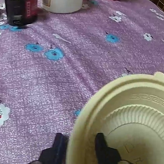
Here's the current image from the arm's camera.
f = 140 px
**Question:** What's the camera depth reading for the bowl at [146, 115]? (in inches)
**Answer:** 5.4 inches.

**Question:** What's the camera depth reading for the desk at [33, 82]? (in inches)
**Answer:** 5.9 inches.

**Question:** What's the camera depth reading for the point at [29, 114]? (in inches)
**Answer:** 5.1 inches.

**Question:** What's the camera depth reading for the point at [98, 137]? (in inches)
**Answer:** 4.0 inches.

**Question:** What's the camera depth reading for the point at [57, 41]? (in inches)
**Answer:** 7.7 inches.

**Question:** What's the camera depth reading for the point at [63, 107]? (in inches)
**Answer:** 5.5 inches.

